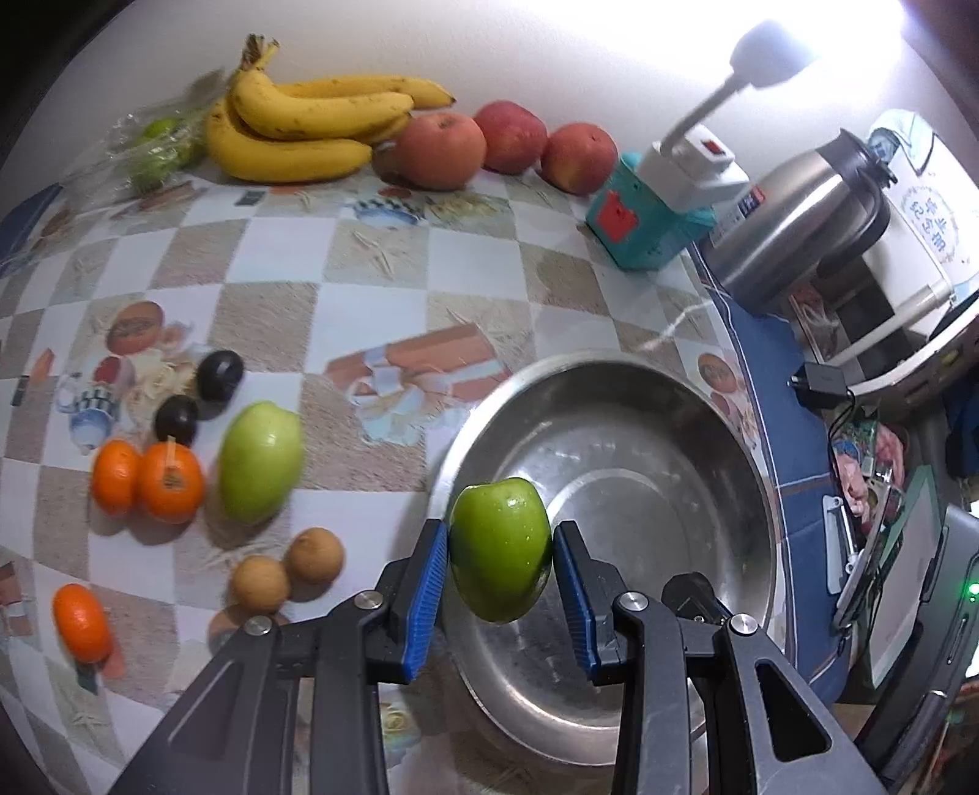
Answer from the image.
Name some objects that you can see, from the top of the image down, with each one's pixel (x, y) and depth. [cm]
red peach: [516, 139], 25.3 cm
red peach: [440, 150], 21.4 cm
yellow banana bunch: [242, 154], 17.9 cm
red peach: [578, 158], 27.3 cm
teal plastic box: [638, 230], 25.1 cm
stainless steel bowl: [657, 487], 22.0 cm
small brown longan: [316, 555], 13.2 cm
small brown longan: [260, 584], 12.0 cm

